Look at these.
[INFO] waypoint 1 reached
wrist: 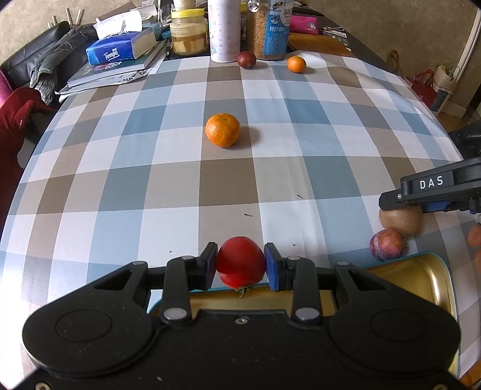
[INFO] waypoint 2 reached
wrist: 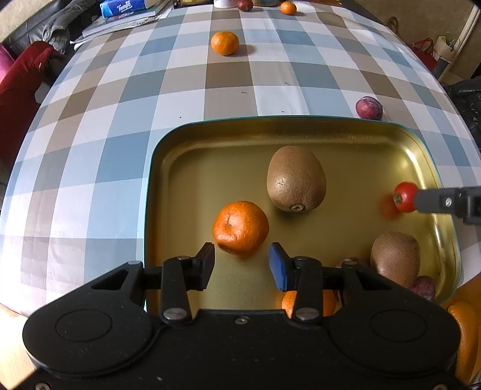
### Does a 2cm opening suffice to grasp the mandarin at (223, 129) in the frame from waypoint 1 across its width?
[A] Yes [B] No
B

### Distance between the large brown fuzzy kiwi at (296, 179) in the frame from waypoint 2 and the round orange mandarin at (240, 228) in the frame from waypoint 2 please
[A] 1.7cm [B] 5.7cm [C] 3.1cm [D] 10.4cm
B

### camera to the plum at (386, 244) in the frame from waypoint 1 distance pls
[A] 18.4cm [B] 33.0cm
A

